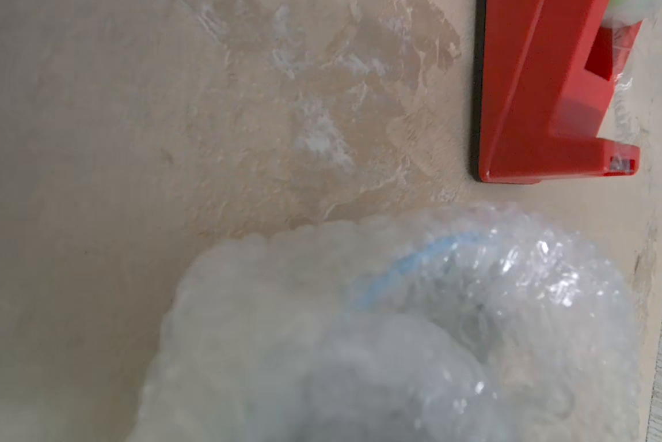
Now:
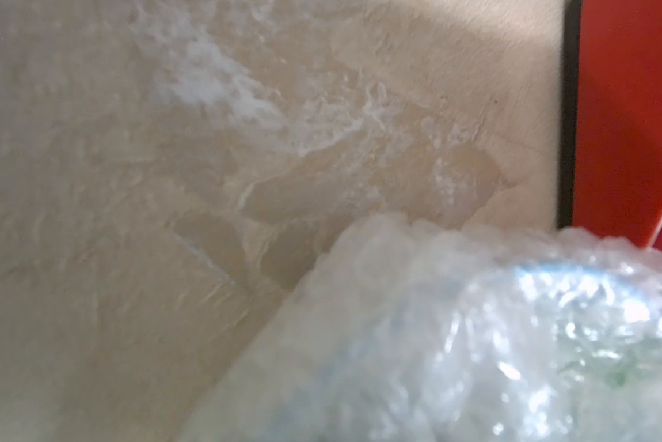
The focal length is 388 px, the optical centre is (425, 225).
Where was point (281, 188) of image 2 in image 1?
[347, 201]
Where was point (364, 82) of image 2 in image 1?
[399, 145]
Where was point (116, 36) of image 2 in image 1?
[285, 95]
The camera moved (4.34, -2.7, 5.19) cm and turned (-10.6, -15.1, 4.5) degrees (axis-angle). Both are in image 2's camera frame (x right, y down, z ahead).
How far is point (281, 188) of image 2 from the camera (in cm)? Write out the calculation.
Match in image 1: (347, 201)
Lens distortion: small
With the camera's turn undone = (347, 201) rotated by (10.6, 15.1, -4.5) degrees = (445, 130)
Parallax in x = 445 - 281 = 164 px
Pixels from centre = 445 - 425 = 20 px
Depth = (focal length * move right - pixels from centre * move ahead) / parallax = (388 * 4.34 - 20 * 5.19) / 164 = (1683.92 - 103.8) / 164 = 1580.12 / 164 = 9.6 cm
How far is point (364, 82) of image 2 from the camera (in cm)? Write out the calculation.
Match in image 1: (399, 145)
Lens distortion: small, but non-square pixels can throw off triangulation
Estimated depth ≈ 10.0 cm
